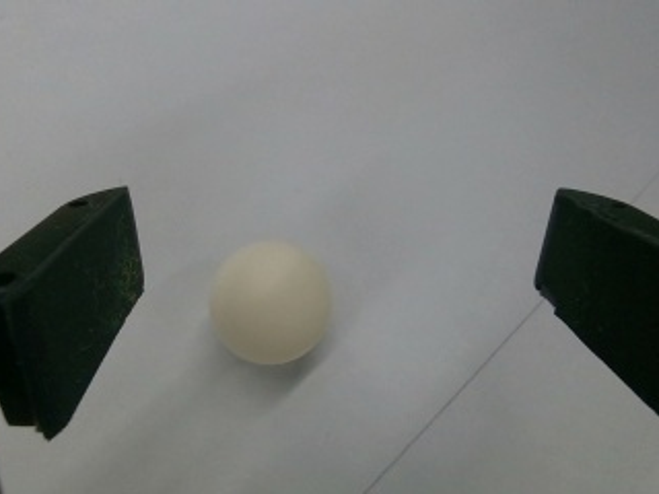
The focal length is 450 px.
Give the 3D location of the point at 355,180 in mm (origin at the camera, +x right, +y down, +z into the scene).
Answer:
(11, -29, 196)

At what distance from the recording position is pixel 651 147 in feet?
0.781

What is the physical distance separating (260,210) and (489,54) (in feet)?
0.531

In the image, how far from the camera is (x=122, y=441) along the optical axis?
13.7cm

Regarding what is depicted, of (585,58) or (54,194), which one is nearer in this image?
(54,194)

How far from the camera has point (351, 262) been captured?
7.03 inches

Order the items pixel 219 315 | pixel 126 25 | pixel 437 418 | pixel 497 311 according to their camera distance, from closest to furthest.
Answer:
pixel 219 315
pixel 437 418
pixel 497 311
pixel 126 25

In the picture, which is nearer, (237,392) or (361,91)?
(237,392)

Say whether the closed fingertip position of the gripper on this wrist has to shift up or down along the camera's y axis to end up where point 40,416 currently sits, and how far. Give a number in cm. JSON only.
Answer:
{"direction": "down", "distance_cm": 3.0}

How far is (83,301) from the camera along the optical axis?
7.3cm

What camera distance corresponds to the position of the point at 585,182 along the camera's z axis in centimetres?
21.9

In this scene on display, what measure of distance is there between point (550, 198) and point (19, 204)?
226 mm

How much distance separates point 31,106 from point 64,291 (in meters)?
0.160

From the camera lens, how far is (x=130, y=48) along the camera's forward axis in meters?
0.207

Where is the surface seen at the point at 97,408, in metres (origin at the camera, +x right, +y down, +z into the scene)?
(-0.074, 0.052, 0.140)

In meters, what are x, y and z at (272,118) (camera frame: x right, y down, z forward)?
(-0.026, -0.059, 0.203)

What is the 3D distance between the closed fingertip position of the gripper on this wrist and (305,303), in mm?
36

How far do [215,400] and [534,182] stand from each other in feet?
0.560

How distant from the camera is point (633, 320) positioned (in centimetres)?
7.6

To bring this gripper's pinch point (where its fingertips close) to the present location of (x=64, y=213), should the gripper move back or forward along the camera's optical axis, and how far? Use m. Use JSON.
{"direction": "back", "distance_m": 0.030}

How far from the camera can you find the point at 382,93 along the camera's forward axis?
222mm

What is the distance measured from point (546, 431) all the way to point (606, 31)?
24.5cm

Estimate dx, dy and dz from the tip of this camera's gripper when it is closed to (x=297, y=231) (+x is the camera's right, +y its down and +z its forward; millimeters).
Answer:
(-13, -2, 73)

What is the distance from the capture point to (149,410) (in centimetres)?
14.2

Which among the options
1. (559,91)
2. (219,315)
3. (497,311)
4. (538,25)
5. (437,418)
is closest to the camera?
(219,315)

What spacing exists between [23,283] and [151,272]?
0.346ft

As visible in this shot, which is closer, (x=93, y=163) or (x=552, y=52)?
(x=93, y=163)
